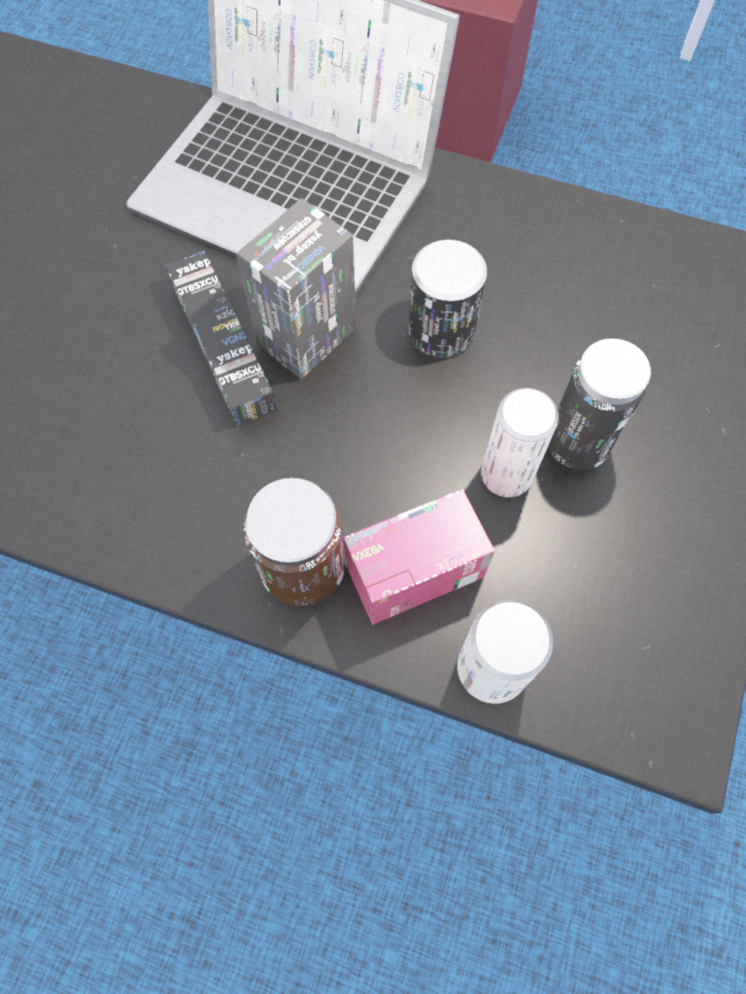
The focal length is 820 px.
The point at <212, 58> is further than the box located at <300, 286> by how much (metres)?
0.241
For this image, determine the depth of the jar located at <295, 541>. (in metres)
0.681
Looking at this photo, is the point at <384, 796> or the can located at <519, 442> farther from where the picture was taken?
point at <384, 796>
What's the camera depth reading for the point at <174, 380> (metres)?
0.891
